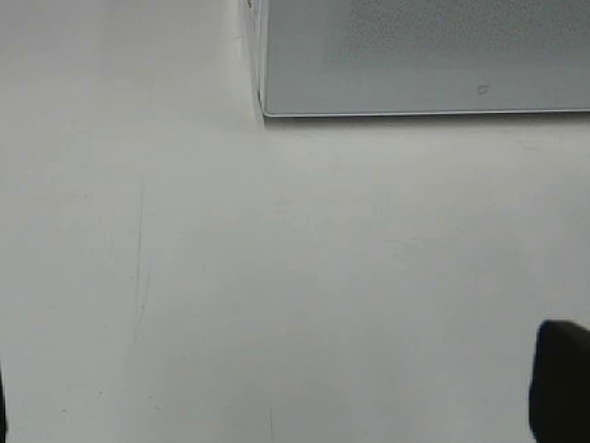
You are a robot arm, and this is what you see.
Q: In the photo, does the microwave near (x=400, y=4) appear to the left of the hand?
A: No
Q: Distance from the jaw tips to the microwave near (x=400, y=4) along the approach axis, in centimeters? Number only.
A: 37.4
